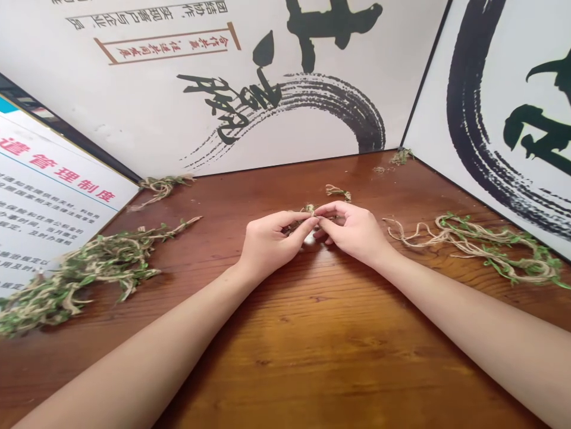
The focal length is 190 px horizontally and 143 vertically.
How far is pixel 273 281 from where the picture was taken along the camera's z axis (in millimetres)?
280

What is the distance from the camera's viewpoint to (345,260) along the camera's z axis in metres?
0.273

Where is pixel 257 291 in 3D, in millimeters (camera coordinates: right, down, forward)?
(-36, 144, 273)

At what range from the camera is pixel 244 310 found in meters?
0.258

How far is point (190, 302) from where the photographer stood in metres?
0.228

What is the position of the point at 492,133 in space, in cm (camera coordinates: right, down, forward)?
(31.9, -16.6, 23.9)

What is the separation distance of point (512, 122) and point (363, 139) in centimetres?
27.8

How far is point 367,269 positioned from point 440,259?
108mm

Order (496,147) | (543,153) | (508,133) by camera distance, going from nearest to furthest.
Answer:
(543,153) < (508,133) < (496,147)

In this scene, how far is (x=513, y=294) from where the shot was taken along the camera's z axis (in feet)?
0.618

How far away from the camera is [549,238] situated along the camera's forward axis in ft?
0.671

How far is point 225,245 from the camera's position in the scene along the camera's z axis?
1.140 feet

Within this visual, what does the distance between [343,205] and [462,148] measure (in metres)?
0.283

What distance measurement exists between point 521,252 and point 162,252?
22.95 inches

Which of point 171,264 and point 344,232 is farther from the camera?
point 171,264

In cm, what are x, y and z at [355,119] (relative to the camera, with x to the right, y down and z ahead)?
(16.1, -28.9, 40.7)

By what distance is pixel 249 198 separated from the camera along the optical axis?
437mm

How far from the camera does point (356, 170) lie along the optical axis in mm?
438

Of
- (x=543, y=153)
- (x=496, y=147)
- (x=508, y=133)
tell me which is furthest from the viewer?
(x=496, y=147)

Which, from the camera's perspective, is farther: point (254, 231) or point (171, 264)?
point (171, 264)

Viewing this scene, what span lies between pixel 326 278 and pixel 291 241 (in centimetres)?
9.0

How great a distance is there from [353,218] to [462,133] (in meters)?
0.303
